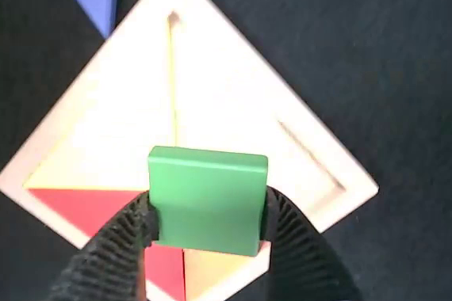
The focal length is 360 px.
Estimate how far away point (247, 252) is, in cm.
12.3
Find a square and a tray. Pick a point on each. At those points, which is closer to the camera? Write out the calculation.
Square: pixel (208, 200), depth ~ 11.7 cm
Tray: pixel (233, 89), depth ~ 15.1 cm
Comparison: 11.7 < 15.1
Closer to the camera: square
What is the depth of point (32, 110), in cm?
15.9
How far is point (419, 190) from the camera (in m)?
0.171
